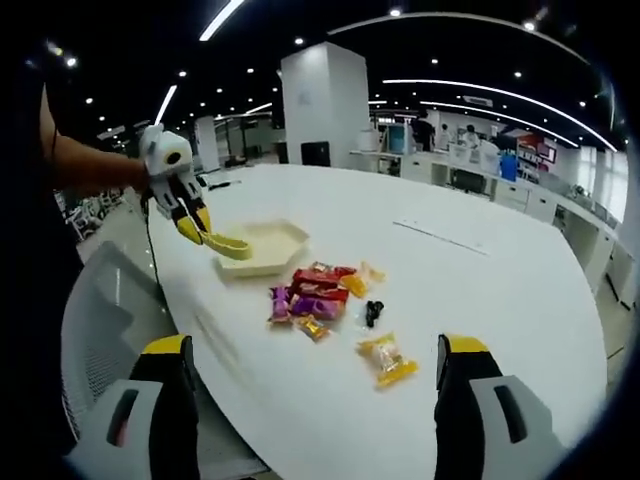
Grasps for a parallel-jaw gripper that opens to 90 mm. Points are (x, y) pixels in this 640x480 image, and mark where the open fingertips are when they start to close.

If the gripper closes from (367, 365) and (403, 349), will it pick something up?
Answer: Yes

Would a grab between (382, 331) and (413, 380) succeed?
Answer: Yes

